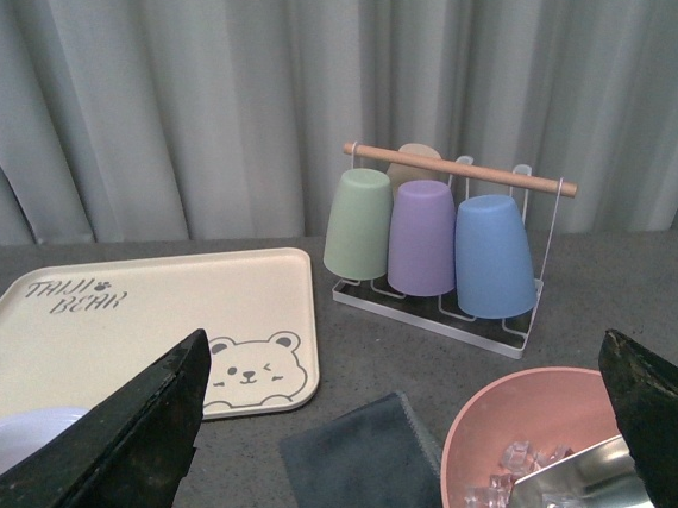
What's the image-vertical offset of the pink bowl located at (546, 445) from the gripper's line in the wrist camera, in centimeters? Answer in JSON. Use signs: + is down.
Answer:
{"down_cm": 25.9}
Estimate how far the plate located at (23, 445) sits to the left or right of the gripper tips. Report lengths in centimeters. Answer in JSON. Positive means left.
Answer:
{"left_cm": 28.0}
In this wrist-cam shot, is the pink bowl located at (546, 445) on the left or the right side of the fingers? Answer in JSON.
Answer:
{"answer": "right"}
